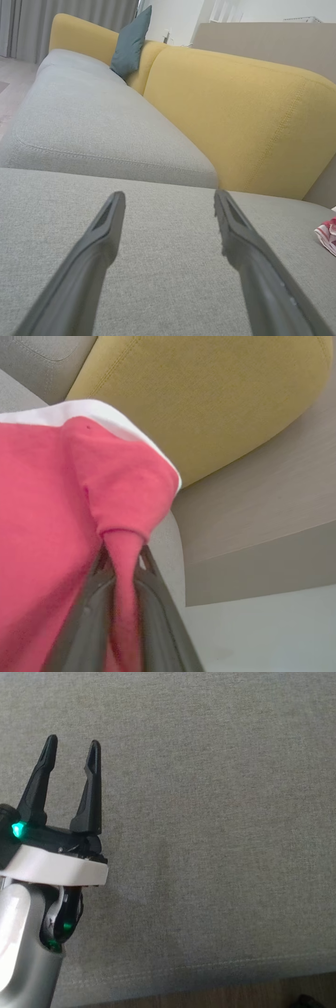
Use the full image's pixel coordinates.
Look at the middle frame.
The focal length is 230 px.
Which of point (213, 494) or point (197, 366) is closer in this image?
point (197, 366)

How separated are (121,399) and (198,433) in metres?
0.143

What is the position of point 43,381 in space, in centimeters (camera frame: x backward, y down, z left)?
(-40.9, -23.1, 23.0)

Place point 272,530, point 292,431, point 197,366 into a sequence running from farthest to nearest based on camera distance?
1. point 292,431
2. point 272,530
3. point 197,366

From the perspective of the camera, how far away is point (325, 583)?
48.1 centimetres

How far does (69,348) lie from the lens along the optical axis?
0.460 meters

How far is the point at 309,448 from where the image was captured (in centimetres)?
43.6

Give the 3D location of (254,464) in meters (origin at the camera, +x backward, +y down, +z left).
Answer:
(-0.490, -0.075, -0.162)

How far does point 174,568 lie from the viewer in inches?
15.48

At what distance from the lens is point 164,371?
348mm

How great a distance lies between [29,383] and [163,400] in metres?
0.247

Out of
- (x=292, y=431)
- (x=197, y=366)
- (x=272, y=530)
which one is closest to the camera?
(x=197, y=366)

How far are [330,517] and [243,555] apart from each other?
0.132 metres

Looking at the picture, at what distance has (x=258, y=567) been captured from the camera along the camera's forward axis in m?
0.442

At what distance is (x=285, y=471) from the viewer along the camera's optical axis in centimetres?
44.2

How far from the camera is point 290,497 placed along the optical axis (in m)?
0.411

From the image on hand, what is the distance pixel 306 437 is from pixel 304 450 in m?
0.028

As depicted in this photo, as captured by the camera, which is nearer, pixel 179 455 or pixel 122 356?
pixel 122 356

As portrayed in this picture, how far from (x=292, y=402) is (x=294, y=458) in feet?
0.297

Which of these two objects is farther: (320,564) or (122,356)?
(320,564)

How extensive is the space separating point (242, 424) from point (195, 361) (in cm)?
13.0

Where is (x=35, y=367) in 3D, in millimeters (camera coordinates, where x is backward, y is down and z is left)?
(-387, -246, 235)

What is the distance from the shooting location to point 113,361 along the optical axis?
361 millimetres
